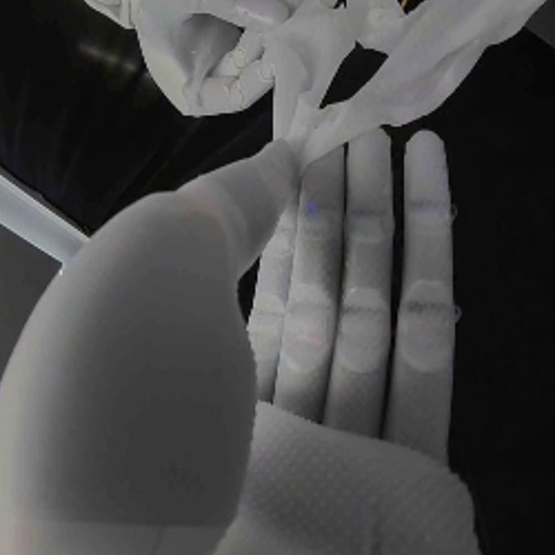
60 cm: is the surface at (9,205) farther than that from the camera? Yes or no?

Yes

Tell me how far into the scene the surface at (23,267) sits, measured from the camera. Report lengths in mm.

1041 mm

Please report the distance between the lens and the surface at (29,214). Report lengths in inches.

44.3 in

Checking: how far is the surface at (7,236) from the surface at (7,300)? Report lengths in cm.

25.5 cm

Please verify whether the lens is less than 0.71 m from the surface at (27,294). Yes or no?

No

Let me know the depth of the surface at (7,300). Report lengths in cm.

94.1 cm

